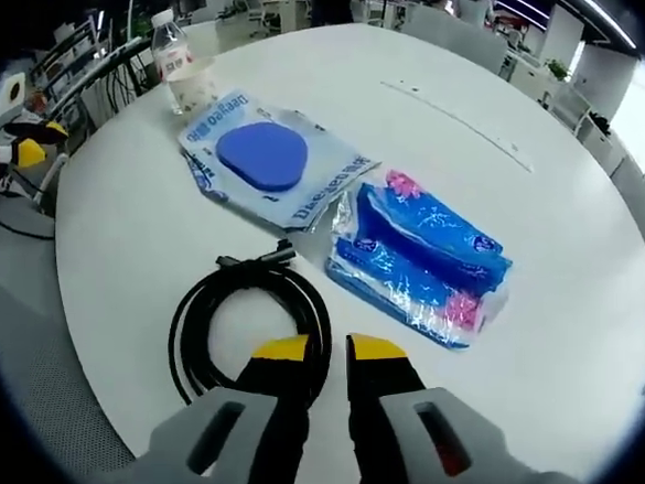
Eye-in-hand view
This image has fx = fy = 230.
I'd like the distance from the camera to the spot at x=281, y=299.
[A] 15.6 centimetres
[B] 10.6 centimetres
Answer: A
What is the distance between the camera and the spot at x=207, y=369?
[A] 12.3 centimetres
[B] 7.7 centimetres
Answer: A
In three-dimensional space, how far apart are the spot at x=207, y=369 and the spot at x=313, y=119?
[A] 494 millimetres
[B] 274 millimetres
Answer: B
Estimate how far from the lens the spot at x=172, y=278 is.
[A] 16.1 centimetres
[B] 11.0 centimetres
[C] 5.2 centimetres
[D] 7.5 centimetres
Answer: A
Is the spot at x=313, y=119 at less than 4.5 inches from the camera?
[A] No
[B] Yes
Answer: A
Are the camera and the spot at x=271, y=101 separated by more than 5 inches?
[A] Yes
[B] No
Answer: A
